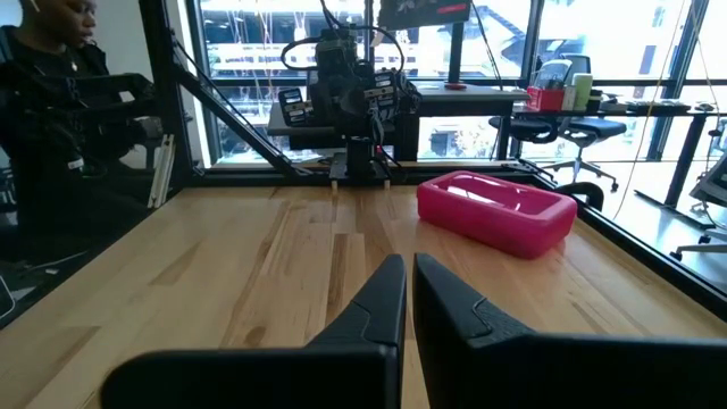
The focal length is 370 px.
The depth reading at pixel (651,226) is 2.48 meters.
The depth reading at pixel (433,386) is 0.08 meters.
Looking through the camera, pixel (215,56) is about 3.49 meters away.
